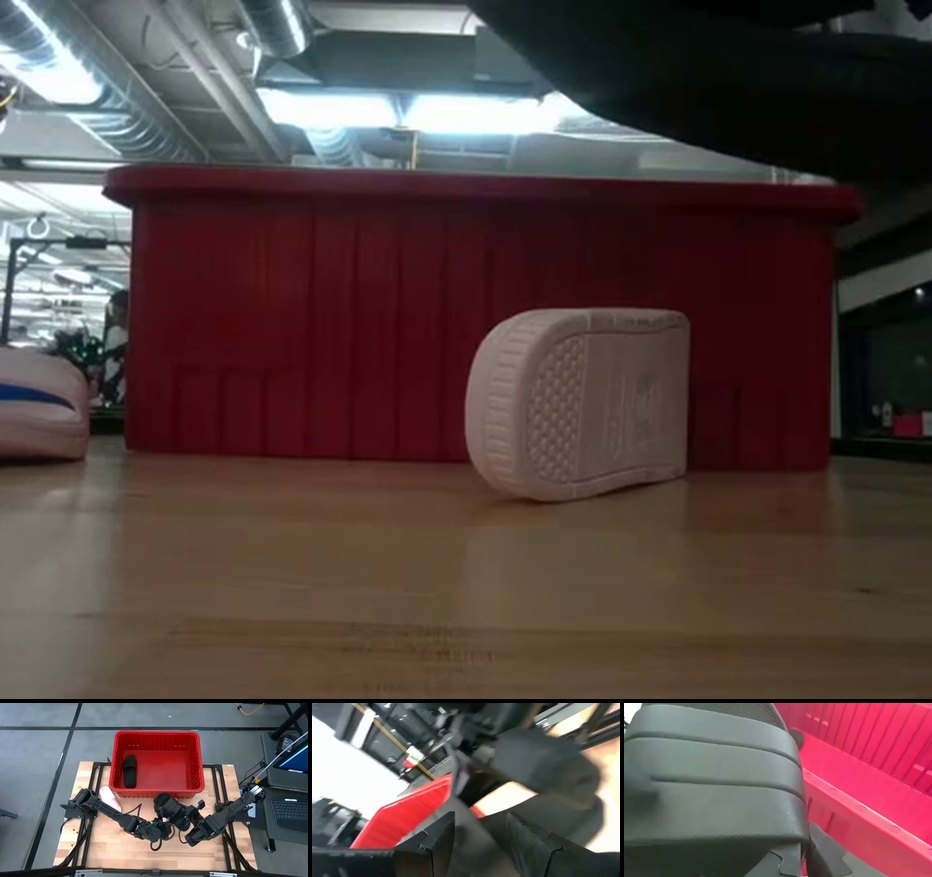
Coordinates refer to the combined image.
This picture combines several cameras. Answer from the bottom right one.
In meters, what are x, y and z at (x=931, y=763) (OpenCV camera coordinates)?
(0.368, -0.063, 0.491)

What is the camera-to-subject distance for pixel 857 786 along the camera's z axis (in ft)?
1.781

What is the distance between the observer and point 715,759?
0.100m

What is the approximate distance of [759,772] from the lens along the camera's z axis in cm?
10.3

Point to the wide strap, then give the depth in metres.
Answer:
(798, 839), 0.081 metres

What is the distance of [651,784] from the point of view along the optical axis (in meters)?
0.086

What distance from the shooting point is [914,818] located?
47.5 centimetres

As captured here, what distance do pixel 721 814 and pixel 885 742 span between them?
22.42 inches

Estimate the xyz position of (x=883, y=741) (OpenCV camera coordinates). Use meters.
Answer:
(0.279, -0.128, 0.549)

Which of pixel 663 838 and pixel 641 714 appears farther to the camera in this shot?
pixel 641 714

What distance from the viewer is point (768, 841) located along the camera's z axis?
0.084 metres

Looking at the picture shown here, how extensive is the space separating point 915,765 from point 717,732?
1.828 feet

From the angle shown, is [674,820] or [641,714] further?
[641,714]

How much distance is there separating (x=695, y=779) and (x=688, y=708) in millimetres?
43

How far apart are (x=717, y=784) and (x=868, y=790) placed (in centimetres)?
51.4

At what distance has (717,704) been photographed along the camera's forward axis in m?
0.120

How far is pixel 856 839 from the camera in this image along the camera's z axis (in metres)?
0.212

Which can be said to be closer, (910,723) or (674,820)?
(674,820)
